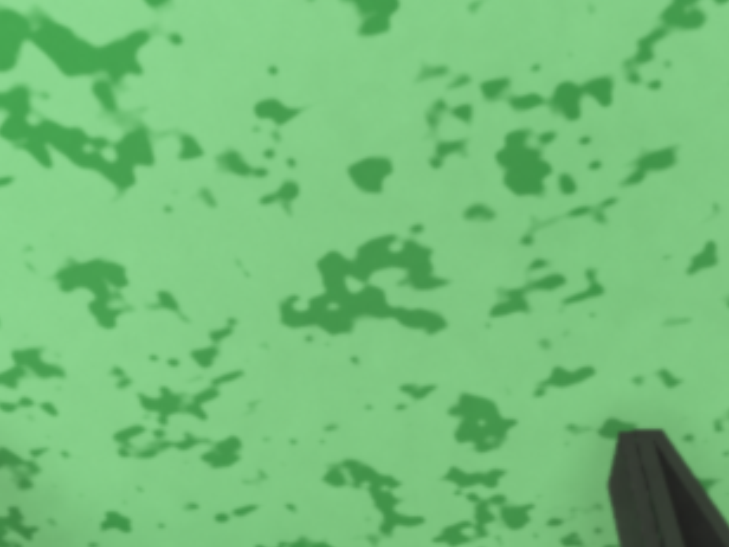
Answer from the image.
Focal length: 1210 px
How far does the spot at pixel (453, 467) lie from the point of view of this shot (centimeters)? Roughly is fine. The spot at pixel (453, 467) sits about 18 cm away.
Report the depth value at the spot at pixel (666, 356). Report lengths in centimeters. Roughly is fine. 17 cm, roughly.
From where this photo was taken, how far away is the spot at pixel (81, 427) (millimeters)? That's 176 mm.
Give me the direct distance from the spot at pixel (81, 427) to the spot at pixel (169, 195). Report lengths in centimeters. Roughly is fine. My estimate is 5 cm.
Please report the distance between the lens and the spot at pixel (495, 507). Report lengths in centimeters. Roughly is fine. The depth is 19 cm.
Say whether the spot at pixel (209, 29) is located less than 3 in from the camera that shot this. no
